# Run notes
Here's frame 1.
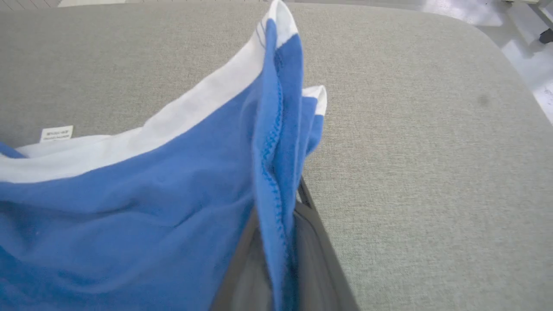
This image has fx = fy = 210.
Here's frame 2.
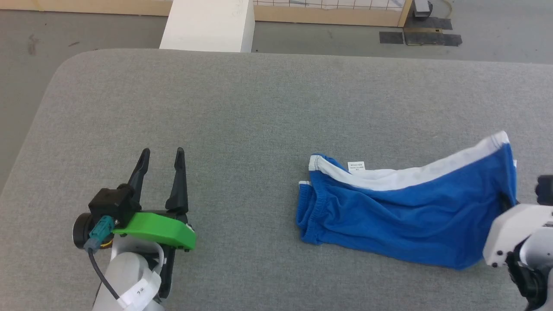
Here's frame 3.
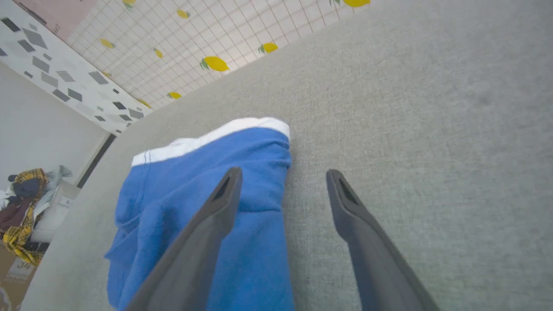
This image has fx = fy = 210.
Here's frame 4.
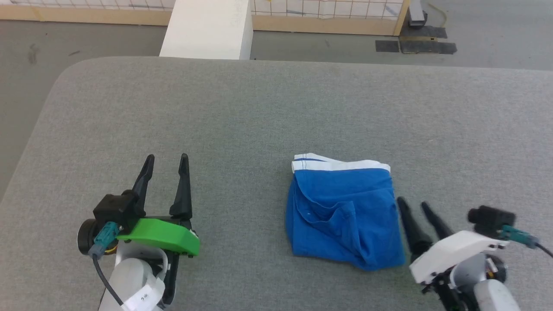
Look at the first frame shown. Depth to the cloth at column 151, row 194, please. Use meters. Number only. 0.137
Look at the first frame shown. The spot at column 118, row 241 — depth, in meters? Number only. 0.129
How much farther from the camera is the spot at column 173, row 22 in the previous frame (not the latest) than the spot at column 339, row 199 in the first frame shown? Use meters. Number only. 0.637
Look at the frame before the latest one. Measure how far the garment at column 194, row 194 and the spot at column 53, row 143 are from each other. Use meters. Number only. 2.125
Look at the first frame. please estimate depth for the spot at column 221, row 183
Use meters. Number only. 0.140
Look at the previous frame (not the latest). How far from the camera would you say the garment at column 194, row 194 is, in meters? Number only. 0.140
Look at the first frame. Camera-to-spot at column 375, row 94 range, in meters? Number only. 0.208
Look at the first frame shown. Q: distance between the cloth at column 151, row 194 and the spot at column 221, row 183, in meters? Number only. 0.045
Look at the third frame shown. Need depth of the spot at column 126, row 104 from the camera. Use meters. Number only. 1.214
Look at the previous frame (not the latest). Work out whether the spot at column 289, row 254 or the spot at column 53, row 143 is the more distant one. spot at column 53, row 143
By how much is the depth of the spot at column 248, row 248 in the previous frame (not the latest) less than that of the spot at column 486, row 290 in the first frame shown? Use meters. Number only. 0.022
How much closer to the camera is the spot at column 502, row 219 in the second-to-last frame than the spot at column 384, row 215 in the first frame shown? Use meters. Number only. 0.061
